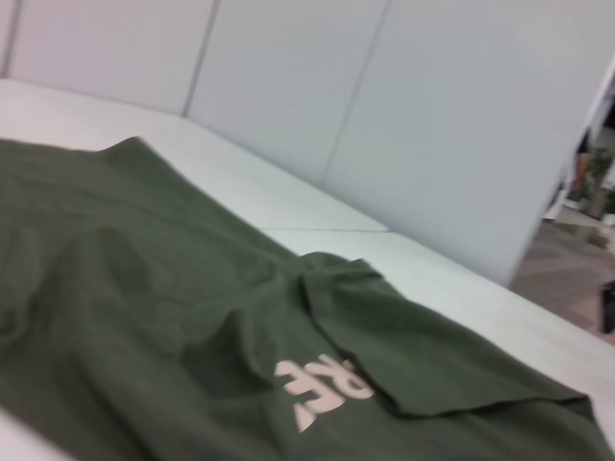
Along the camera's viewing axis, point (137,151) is 76.3 centimetres out.
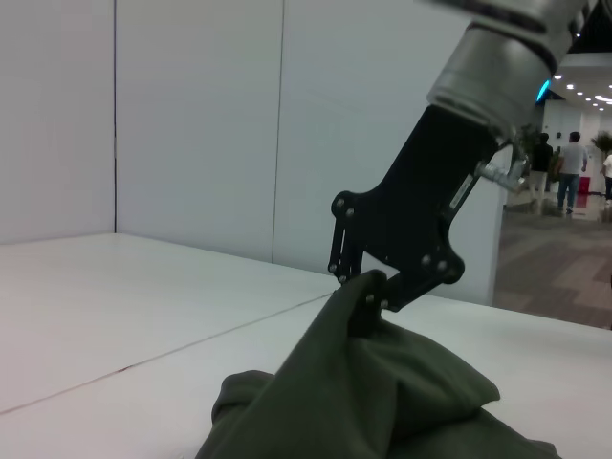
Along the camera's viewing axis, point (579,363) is 62.6 centimetres out.
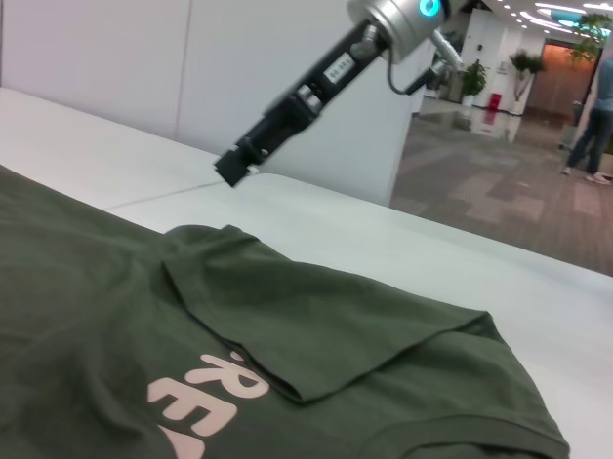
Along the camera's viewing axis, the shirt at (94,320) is 39.2 centimetres out.
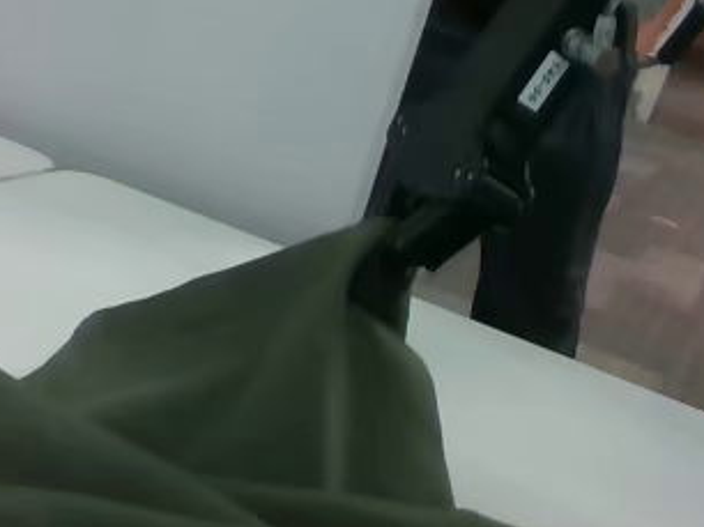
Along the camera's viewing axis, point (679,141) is 670.1 centimetres out.
